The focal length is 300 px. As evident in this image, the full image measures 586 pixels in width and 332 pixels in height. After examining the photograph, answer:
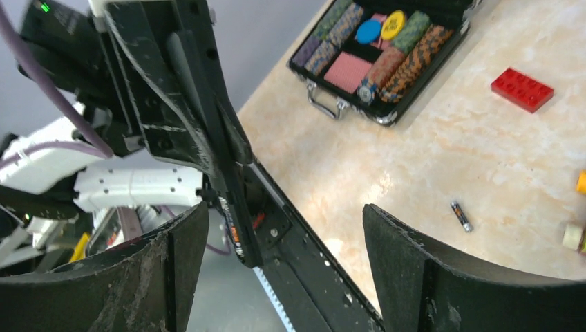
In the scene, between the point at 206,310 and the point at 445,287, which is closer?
the point at 445,287

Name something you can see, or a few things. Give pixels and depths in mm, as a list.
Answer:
- remote (461, 216): 396 mm

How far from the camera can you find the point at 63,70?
0.236 meters

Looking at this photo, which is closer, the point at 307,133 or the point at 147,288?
the point at 147,288

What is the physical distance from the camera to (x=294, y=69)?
638 millimetres

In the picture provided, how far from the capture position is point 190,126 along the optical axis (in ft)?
0.551

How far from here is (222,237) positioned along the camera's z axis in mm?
645

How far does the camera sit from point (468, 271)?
70mm

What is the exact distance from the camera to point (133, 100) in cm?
19.8

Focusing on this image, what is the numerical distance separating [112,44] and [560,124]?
489mm

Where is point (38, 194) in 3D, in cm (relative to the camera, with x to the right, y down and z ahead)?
(-36.3, 3.7, 42.1)

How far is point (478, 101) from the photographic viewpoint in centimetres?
43.8

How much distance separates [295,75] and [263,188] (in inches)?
9.90

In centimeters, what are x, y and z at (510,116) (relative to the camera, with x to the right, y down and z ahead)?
(29.9, -7.1, 40.8)

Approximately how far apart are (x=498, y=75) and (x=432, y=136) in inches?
4.90

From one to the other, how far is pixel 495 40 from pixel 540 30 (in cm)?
5.3

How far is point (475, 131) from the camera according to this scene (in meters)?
0.428

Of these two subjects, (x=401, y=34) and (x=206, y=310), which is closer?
(x=401, y=34)
